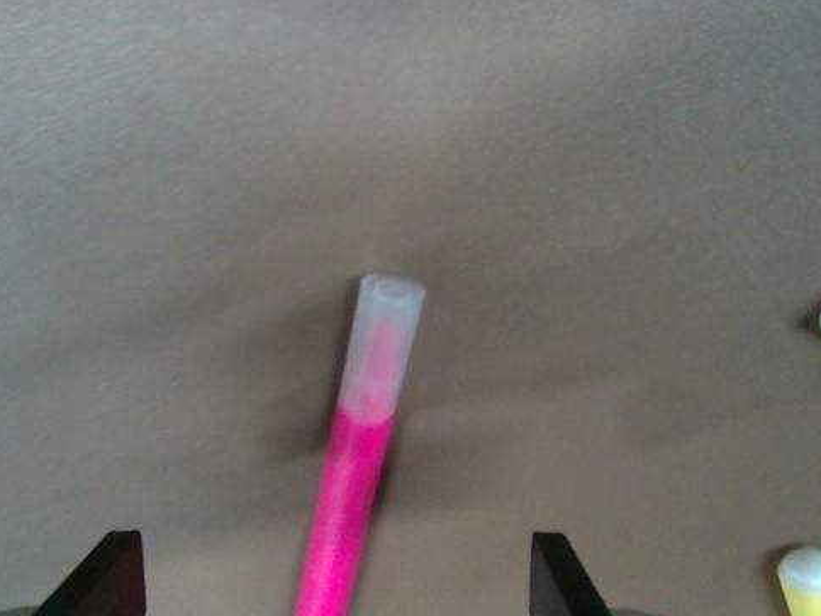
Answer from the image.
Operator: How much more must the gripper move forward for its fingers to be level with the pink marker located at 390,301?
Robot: The pink marker located at 390,301: 8 mm.
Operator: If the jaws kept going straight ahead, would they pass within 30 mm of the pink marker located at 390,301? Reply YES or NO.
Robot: NO.
